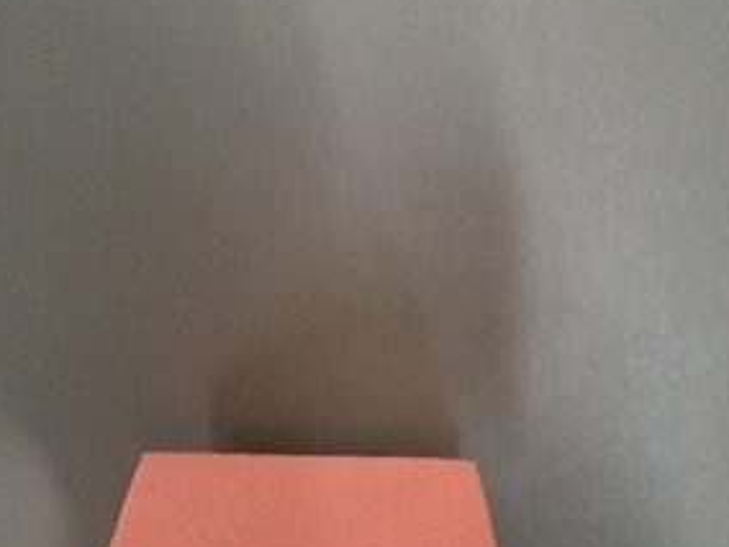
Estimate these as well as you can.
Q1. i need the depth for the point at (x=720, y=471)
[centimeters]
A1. Its depth is about 19 centimeters.

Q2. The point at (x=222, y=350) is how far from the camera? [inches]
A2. Roughly 7 inches from the viewpoint.

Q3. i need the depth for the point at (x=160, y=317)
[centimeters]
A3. That's 18 centimeters.

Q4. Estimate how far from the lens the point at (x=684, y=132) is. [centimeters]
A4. The point at (x=684, y=132) sits about 17 centimeters away.

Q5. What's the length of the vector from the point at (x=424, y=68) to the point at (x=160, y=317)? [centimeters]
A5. About 6 centimeters.

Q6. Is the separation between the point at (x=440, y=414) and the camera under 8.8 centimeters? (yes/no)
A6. no

